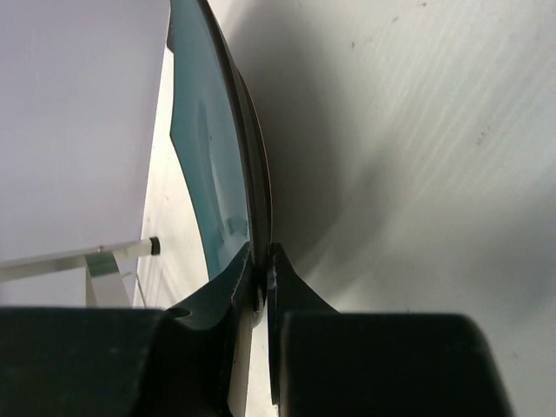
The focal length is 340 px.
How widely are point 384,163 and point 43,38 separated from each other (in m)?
0.332

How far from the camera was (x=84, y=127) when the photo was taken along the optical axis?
1.219ft

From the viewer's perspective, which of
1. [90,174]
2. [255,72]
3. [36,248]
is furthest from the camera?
[36,248]

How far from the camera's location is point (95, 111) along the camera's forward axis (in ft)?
1.198

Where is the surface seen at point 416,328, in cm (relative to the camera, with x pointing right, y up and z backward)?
(1.3, -1.1, -3.3)

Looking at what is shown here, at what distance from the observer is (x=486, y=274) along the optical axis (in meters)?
0.118

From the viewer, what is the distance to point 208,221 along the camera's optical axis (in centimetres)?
22.6

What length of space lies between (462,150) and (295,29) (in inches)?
4.56

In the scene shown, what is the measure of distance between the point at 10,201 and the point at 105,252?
131 millimetres

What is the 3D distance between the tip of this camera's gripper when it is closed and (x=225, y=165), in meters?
0.053

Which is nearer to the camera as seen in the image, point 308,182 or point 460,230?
point 460,230

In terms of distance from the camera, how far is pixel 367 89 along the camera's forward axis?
0.495ft

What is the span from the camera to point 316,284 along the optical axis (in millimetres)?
189

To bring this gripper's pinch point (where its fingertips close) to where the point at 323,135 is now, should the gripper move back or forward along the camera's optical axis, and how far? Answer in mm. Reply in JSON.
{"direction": "forward", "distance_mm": 25}

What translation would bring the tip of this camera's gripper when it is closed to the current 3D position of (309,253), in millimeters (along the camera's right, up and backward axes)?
(24, -6, -42)

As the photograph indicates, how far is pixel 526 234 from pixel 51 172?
446mm

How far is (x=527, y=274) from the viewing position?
0.353 feet

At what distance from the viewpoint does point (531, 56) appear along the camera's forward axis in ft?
0.334

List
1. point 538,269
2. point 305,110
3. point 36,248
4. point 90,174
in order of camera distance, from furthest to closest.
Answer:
point 36,248
point 90,174
point 305,110
point 538,269

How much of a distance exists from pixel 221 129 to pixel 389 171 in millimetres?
81

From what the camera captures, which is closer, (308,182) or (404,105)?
(404,105)

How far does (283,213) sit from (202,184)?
0.186ft

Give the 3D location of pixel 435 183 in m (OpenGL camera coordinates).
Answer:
(0.060, 0.011, -0.129)

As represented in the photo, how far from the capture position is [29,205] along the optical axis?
0.403 m

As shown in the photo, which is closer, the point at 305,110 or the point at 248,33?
the point at 305,110

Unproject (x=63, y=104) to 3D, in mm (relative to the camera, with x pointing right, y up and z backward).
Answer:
(-221, 112, -347)

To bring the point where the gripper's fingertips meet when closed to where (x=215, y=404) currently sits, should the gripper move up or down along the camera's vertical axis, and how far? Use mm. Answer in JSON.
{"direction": "down", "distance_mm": 21}
